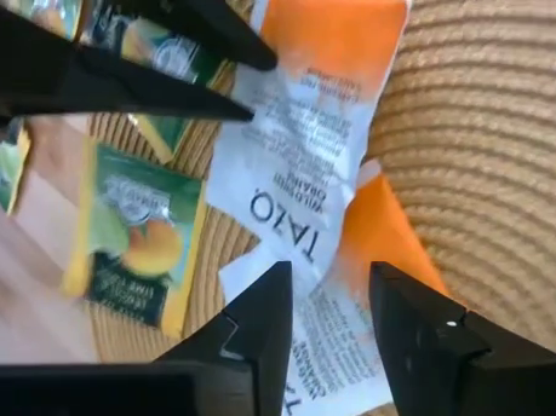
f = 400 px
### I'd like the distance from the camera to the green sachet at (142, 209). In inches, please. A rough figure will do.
About 7 inches.

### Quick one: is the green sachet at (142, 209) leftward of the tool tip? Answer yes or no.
yes

